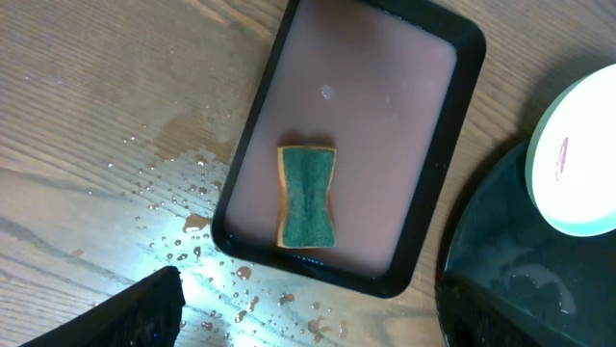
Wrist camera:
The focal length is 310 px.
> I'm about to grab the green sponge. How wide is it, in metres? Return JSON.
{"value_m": 0.044}
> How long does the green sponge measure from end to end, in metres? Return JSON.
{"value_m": 0.090}
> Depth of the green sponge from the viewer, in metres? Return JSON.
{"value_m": 0.279}
